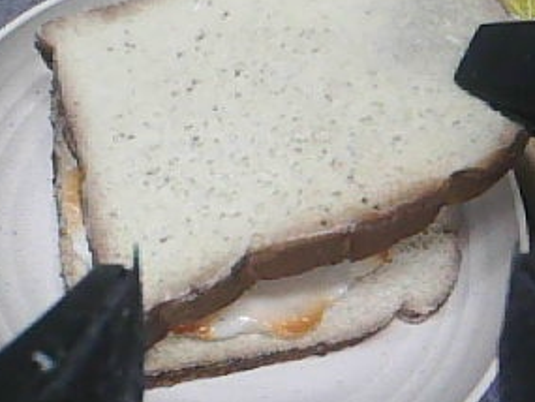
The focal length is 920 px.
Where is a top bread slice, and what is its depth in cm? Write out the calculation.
Pixel: (265, 121)
Edge pixels: (82, 188), (460, 57)
Size in pixels = √((460 − 82)² + (188 − 57)²) = 400 px
Real size ≈ 11.6 cm
Distance = focal length × real size / size in pixels = 920 × 11.6 / 400 = 26.7 cm
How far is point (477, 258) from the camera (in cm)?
31.8
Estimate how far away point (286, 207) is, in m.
0.253
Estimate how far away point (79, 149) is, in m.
0.266
